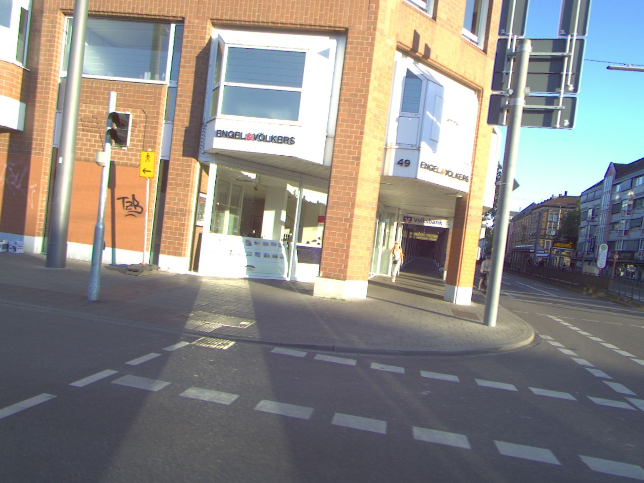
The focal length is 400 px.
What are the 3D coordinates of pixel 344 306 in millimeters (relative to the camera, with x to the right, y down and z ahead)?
(508, 1385, 8769)

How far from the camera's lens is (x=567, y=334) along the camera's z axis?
30.4 ft

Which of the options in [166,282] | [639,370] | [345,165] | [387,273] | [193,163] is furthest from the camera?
[387,273]

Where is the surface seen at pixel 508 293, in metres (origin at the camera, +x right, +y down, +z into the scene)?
(9.63, 2.55, 19.83)

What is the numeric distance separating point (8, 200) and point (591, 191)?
84387 mm

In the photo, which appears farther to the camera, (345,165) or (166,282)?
(345,165)

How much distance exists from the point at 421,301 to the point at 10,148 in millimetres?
12304

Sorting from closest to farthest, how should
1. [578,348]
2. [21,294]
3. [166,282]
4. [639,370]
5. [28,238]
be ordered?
[639,370] → [21,294] → [578,348] → [166,282] → [28,238]

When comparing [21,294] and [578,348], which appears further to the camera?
[578,348]

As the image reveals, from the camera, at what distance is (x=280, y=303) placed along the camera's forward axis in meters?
8.29

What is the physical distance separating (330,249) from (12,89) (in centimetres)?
951

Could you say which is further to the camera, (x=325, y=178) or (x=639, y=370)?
(x=325, y=178)

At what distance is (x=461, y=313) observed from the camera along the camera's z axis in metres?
10.00

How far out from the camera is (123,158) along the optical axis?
11131 millimetres

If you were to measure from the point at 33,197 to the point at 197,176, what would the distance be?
4767mm

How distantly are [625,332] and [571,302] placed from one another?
7728mm

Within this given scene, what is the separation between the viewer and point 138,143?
36.3ft

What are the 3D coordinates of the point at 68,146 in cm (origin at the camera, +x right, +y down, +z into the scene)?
(-595, -215, 985)

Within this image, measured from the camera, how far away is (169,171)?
428 inches

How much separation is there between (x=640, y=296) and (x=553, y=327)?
1650 cm

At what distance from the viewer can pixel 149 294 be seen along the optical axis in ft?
26.2

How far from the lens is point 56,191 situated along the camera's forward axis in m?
9.76

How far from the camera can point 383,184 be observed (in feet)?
40.1
